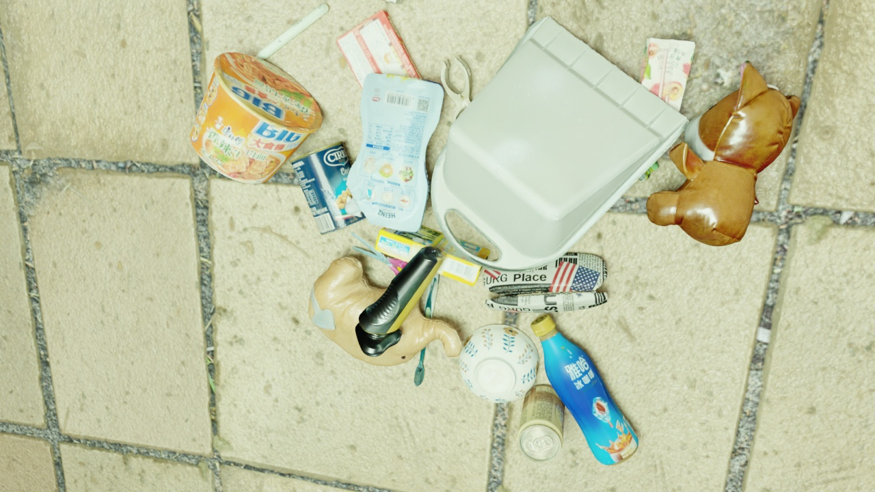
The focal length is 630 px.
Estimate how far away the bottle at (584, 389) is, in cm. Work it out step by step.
Opposite edges: (538, 317), (624, 460)
True size ≈ 22.7 cm
Size in pixels = sqrt((624 - 538)^2 + (460 - 317)^2) = 167 px
Distance = focal length * true size / size in pixels = 630 * 22.7 / 167 = 85.6 cm
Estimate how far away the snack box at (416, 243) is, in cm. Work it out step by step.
Opposite edges: (378, 231), (481, 268)
True size ≈ 14.5 cm
Size in pixels = sqrt((481 - 378)^2 + (268 - 231)^2) = 109 px
Distance = focal length * true size / size in pixels = 630 * 14.5 / 109 = 83.8 cm
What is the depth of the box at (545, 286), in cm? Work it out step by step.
Opposite edges: (485, 286), (606, 275)
True size ≈ 16.1 cm
Size in pixels = sqrt((606 - 485)^2 + (286 - 275)^2) = 121 px
Distance = focal length * true size / size in pixels = 630 * 16.1 / 121 = 83.8 cm
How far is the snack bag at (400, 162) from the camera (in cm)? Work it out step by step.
Opposite edges: (405, 76), (380, 226)
True size ≈ 19.3 cm
Size in pixels = sqrt((405 - 380)^2 + (226 - 76)^2) = 152 px
Distance = focal length * true size / size in pixels = 630 * 19.3 / 152 = 80.0 cm
